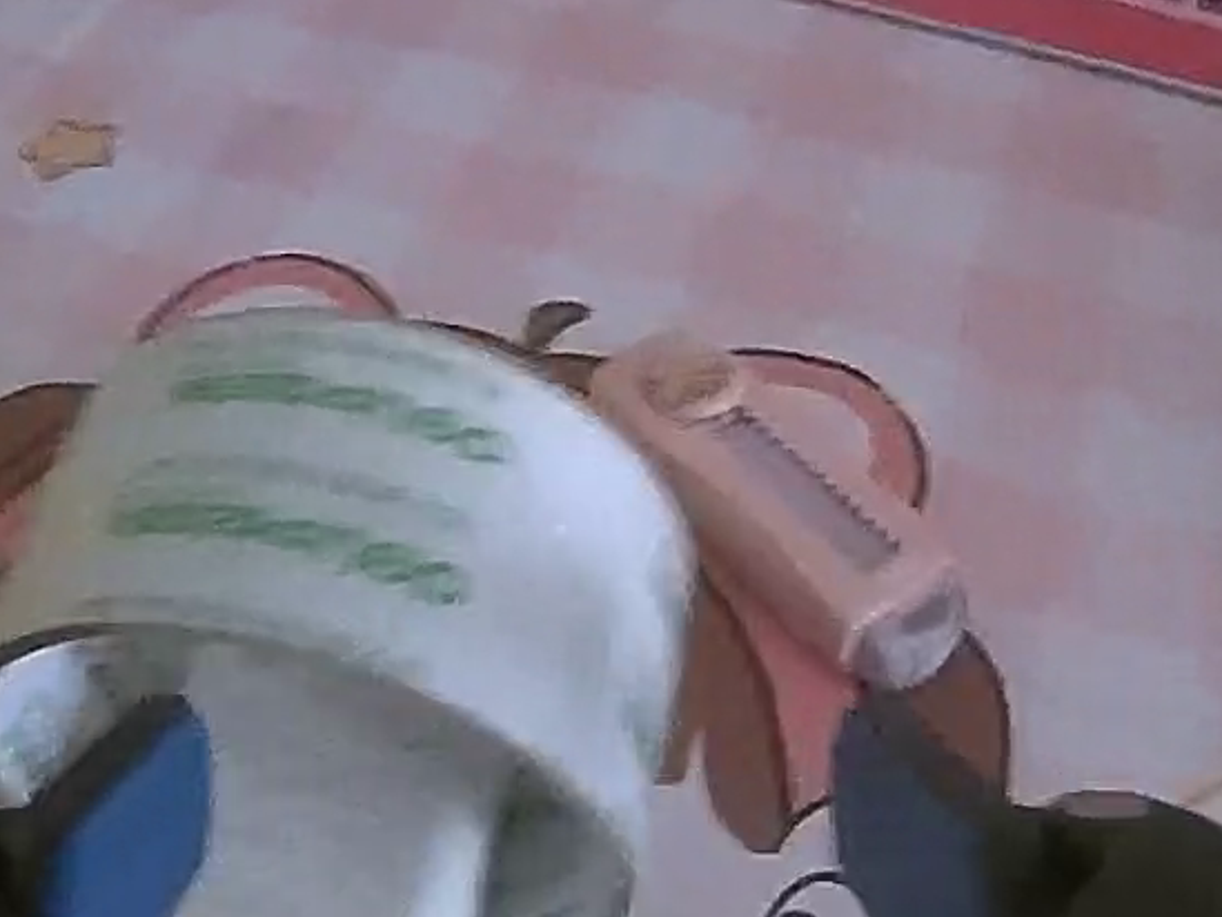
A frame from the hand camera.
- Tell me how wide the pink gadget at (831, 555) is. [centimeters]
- That'd be about 2.1 cm.
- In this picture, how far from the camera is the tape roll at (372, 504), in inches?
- I'd estimate 6.3 in.
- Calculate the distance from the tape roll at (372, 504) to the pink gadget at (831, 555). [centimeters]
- That's roughly 10.6 cm.
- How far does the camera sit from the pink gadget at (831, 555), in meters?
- I'd say 0.244 m.
